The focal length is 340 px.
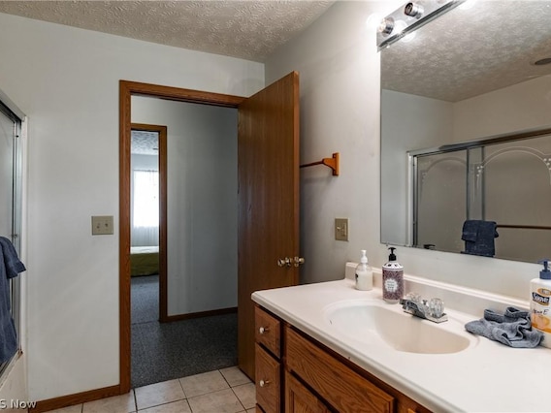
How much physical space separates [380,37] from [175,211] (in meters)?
2.75

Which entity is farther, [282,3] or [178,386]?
[178,386]

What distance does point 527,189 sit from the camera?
3.24ft

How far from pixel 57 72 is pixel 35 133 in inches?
15.6

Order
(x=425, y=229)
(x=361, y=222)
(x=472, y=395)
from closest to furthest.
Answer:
1. (x=472, y=395)
2. (x=425, y=229)
3. (x=361, y=222)

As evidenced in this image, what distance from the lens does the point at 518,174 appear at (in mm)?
1004

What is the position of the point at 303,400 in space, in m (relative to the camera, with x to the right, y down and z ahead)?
(0.09, 0.62, 1.09)

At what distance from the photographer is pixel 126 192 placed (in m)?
2.27

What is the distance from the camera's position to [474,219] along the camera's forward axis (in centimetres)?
113

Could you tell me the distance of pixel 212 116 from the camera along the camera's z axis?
3.76 m

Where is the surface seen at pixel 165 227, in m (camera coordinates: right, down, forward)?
(-1.13, 0.22, 3.59)

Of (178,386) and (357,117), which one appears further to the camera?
(178,386)

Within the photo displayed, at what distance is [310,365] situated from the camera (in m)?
1.05

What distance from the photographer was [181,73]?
2.43 m

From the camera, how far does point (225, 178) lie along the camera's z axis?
3.85 metres

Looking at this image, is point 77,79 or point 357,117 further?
point 77,79

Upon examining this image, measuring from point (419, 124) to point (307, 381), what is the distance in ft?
3.40

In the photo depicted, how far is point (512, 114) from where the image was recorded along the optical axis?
3.36ft

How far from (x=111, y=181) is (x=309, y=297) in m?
1.57

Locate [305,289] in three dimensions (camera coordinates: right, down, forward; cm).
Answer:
(13, 35, 146)

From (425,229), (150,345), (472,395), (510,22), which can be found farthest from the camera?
(150,345)

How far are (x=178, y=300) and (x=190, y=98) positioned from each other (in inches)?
84.2

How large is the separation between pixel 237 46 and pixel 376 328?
2.03 metres
